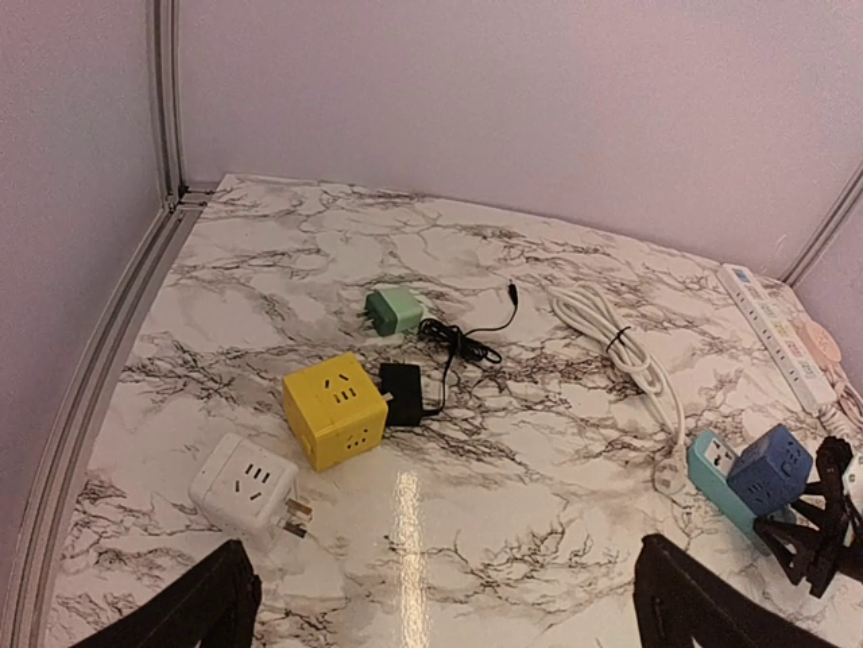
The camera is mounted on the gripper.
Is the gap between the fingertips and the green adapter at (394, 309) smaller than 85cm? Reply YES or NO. YES
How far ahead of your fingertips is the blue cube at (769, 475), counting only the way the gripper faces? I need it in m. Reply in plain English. The axial distance from the jaws to the blue cube at (769, 475) is 0.183m.
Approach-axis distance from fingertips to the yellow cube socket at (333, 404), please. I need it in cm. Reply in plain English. Depth-wise, along the approach, the yellow cube socket at (333, 404) lies in front of the fingers by 20.1cm.
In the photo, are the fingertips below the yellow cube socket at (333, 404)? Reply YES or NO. YES.
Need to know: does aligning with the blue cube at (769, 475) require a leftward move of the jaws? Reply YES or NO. NO
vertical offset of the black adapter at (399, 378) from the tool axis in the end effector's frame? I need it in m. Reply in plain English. In the gripper frame, the vertical correction needed to align with the black adapter at (399, 378) is 0.108m down.
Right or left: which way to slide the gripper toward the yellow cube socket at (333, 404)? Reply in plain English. Horizontally, the yellow cube socket at (333, 404) is offset from the gripper to the left.
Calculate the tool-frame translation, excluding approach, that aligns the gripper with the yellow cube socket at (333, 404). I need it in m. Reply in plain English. The in-plane displacement from the gripper axis to the yellow cube socket at (333, 404) amounts to 0.076m to the left and 0.089m down.
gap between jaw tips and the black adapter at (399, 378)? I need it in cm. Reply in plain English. The black adapter at (399, 378) sits 29.3cm from the gripper's fingertips.
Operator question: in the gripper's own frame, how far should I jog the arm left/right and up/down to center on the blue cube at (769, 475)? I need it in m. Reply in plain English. In the gripper's own frame, pointing the fingers straight at the blue cube at (769, 475) calls for a shift of 0.300m to the right and 0.168m down.
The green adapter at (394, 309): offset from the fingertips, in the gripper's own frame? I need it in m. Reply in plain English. The fingertips will meet the green adapter at (394, 309) after a gripper-frame move of 0.045m to the left, 0.073m down and 0.340m forward.
